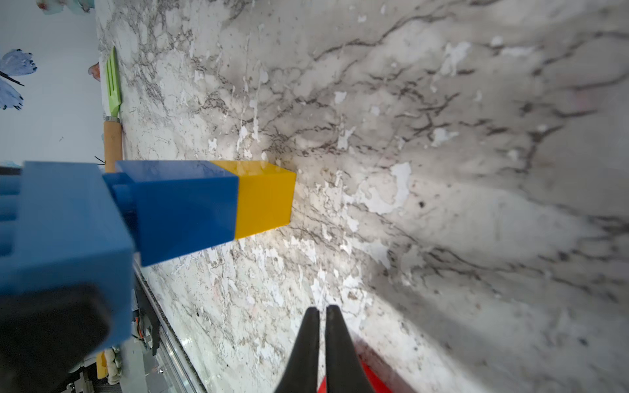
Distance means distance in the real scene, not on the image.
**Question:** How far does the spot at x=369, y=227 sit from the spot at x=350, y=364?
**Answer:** 2.2 in

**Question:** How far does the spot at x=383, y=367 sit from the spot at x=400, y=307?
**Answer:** 1.4 in

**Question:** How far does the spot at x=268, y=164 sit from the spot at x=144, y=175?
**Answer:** 2.7 in

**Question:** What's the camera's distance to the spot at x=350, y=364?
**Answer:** 2.6 in

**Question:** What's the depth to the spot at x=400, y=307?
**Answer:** 4.0 in

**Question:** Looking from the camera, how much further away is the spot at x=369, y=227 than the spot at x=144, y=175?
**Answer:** 1.0 in

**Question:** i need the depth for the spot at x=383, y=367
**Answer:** 4.3 in

